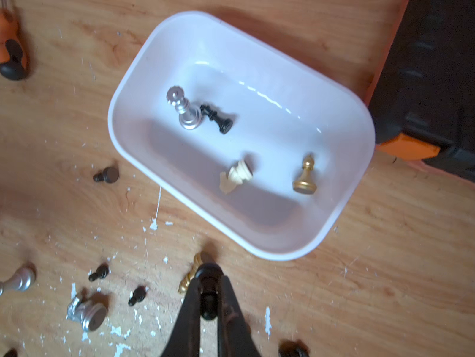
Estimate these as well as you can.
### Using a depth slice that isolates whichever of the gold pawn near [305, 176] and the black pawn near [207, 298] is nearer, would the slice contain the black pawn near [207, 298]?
Yes

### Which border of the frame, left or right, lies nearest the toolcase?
Right

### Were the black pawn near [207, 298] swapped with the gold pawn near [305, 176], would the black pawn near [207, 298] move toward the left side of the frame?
No

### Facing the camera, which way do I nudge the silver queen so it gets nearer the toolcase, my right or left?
Left

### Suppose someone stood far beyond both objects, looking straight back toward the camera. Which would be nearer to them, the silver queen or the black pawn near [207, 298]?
The silver queen

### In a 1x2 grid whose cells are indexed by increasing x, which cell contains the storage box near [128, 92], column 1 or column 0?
Column 0

